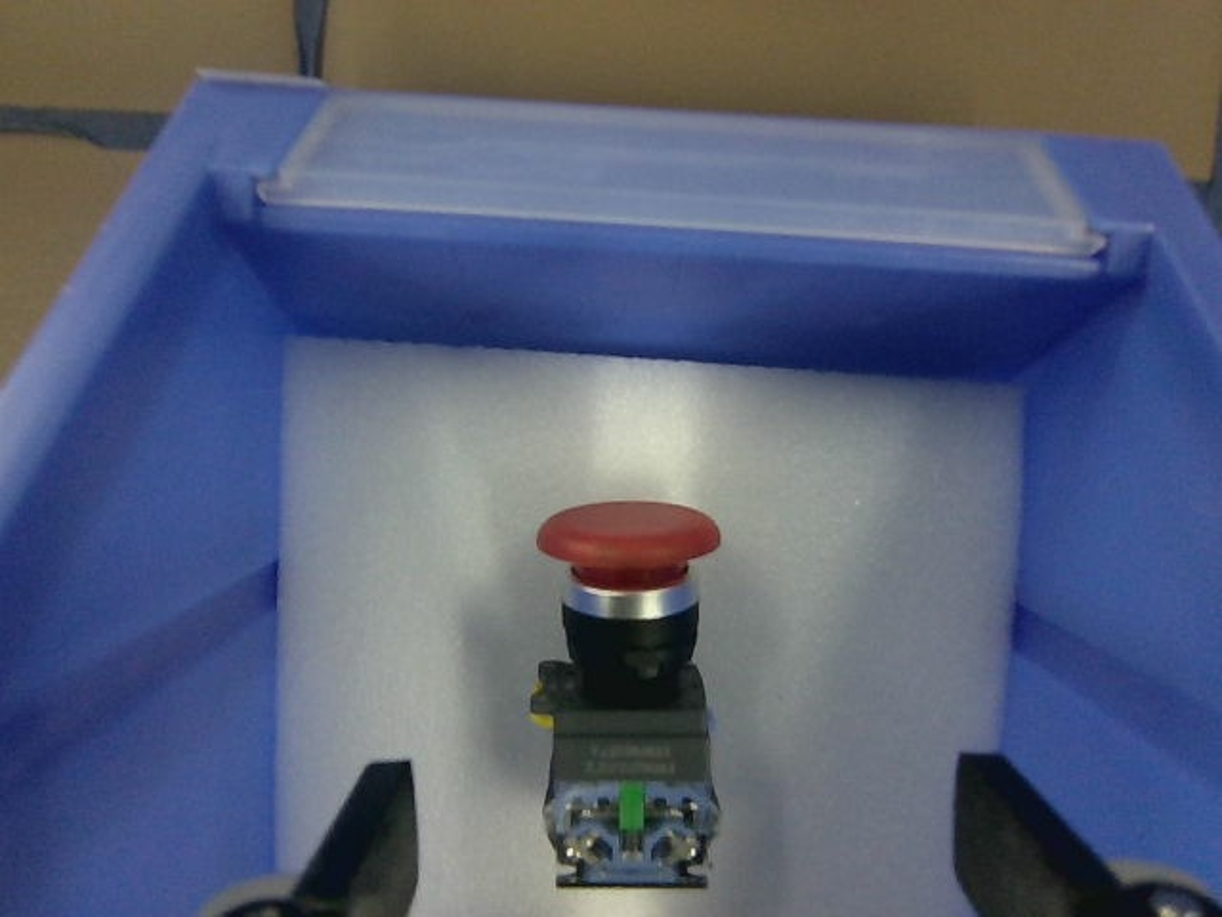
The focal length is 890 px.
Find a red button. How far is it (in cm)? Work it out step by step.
Position in the image: (627, 541)
Edges: (537, 545), (718, 545)
Span in pixels = 718 - 537 = 181 px
True span: about 4.1 cm
Distance from the camera = focal length * true span / span in pixels = 890 * 4.1 / 181 = 20.2 cm
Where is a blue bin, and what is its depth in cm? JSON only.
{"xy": [136, 574], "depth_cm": 14.8}
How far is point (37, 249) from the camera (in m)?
0.233
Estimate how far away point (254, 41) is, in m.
0.227
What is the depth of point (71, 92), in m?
0.229
